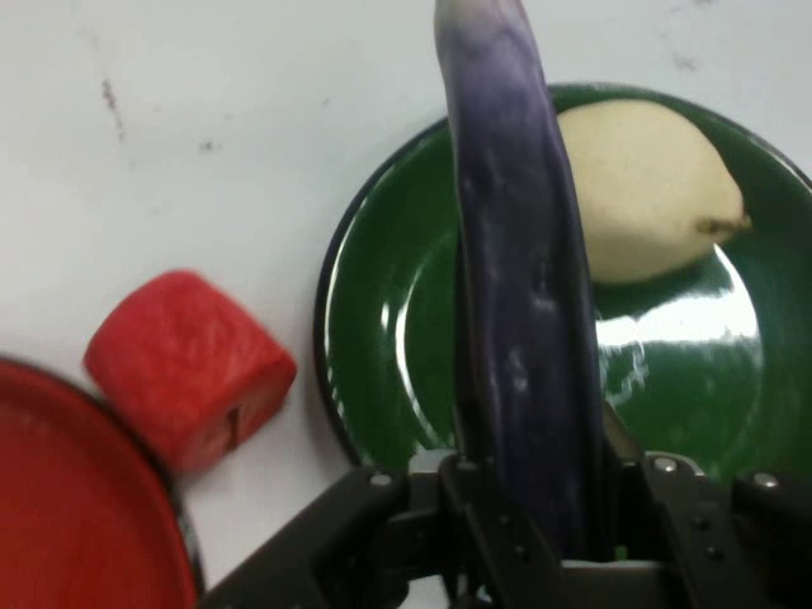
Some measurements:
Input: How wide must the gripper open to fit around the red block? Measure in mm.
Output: About 75mm
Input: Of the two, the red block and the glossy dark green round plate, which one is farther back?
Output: The glossy dark green round plate
